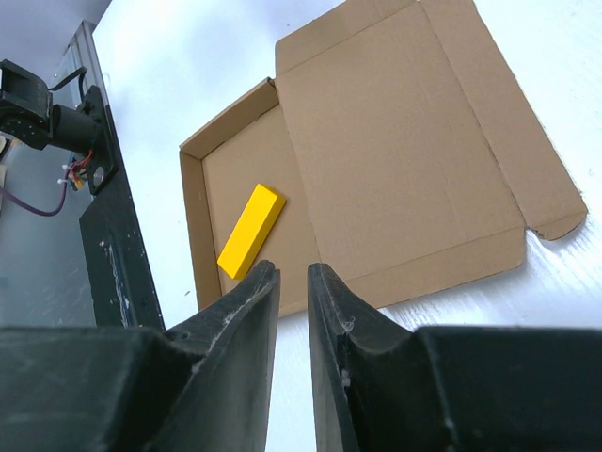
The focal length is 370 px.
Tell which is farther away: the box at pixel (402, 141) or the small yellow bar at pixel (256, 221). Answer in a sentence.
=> Of the two, the box at pixel (402, 141) and the small yellow bar at pixel (256, 221), the farther is the small yellow bar.
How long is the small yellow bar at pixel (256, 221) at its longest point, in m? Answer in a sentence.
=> The longest side of the small yellow bar at pixel (256, 221) is approximately 0.088 metres.
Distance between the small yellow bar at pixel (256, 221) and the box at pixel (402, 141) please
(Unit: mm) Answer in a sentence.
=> The distance of the small yellow bar at pixel (256, 221) from the box at pixel (402, 141) is about 142 millimetres.
